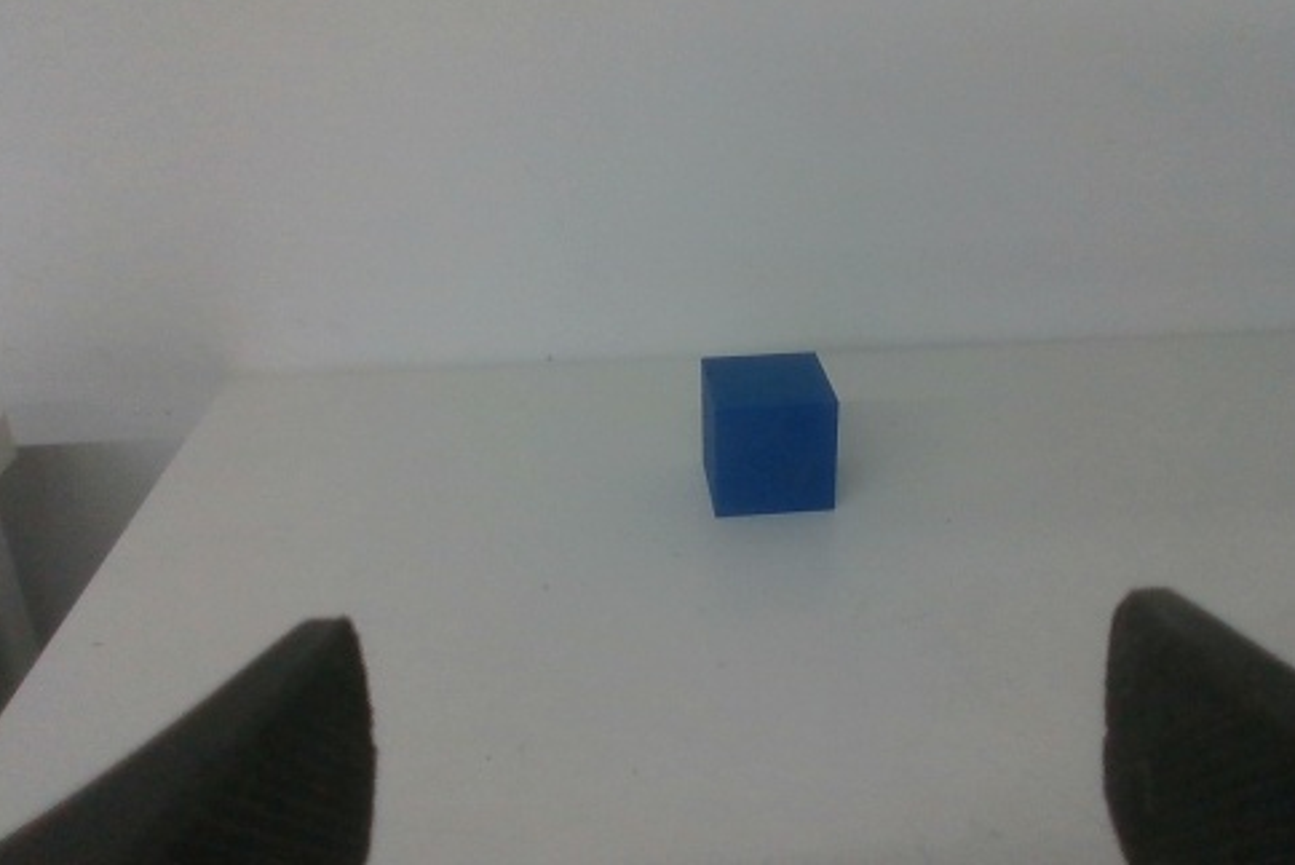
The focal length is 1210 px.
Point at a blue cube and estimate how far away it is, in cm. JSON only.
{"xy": [771, 408], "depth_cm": 48.1}
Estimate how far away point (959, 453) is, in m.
0.554
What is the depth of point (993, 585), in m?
0.457
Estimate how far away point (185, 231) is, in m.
0.622
